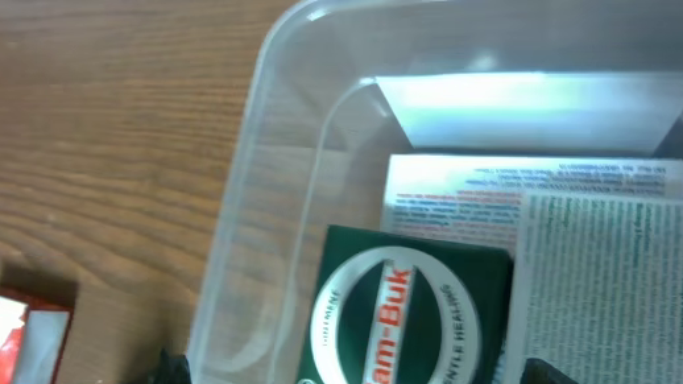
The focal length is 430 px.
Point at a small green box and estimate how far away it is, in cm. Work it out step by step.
Position in the image: (409, 308)
Opposite edges: (310, 324), (496, 359)
Apparent size = √((496 - 310)² + (359 - 324)²) = 189 px
Actual size ≈ 5.9 cm
Depth = focal length · actual size / apparent size = 430 · 5.9 / 189 = 13.4 cm
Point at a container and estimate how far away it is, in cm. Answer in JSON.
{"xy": [322, 136], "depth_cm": 14.1}
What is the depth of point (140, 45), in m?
0.294
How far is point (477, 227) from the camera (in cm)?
14.9
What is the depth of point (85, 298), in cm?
26.8
